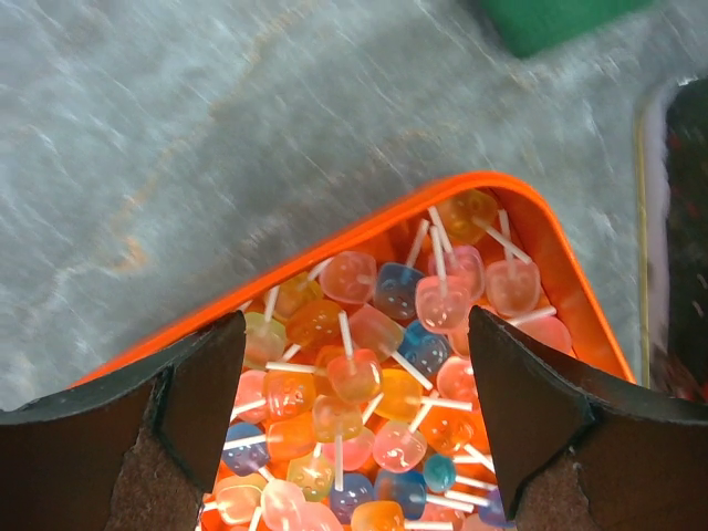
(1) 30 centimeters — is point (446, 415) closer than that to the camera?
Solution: yes
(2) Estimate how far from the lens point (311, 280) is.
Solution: 16.8 centimeters
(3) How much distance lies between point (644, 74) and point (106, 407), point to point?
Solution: 19.5 centimeters
